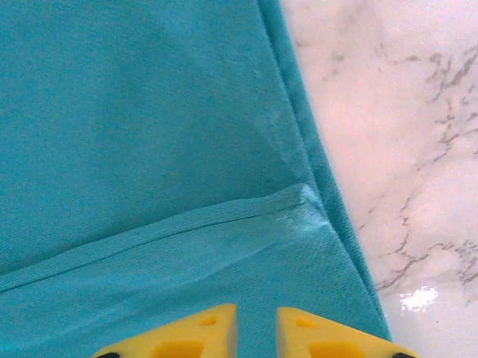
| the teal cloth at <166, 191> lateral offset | left 0.037 meters |
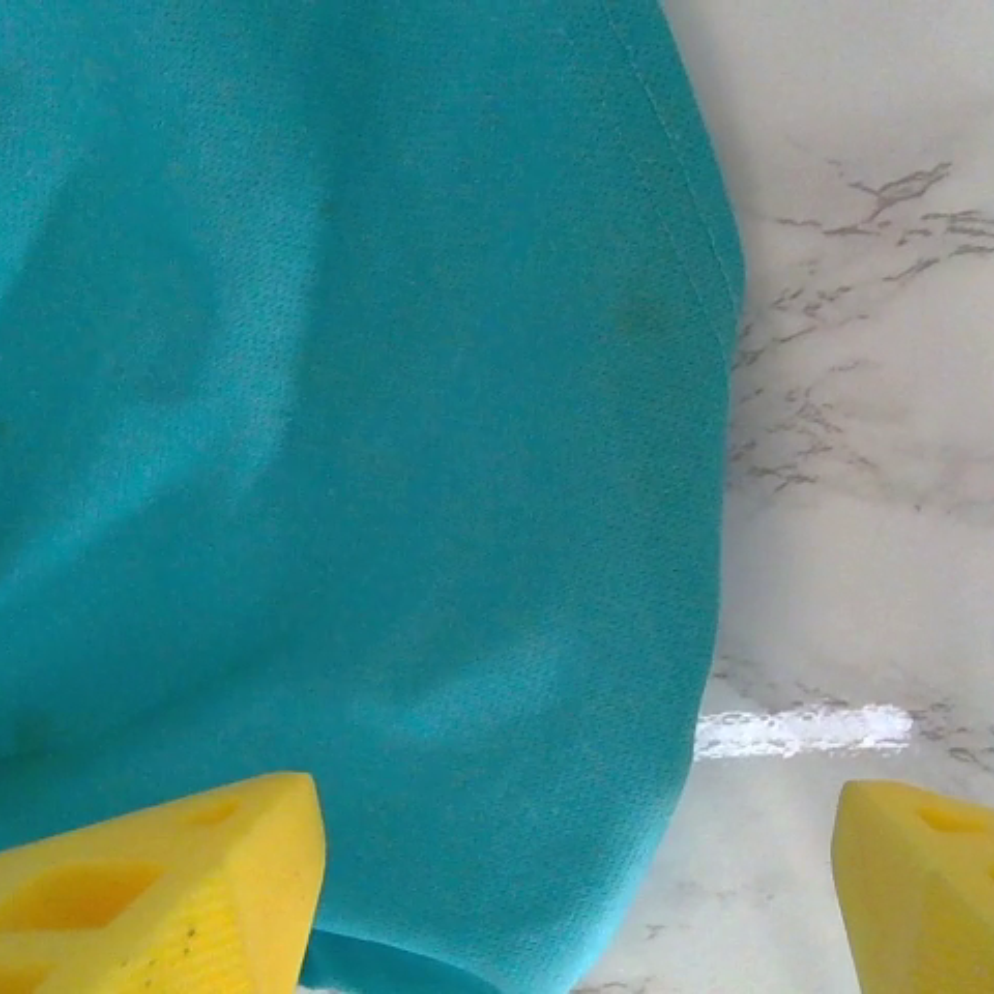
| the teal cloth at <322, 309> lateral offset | left 0.059 meters |
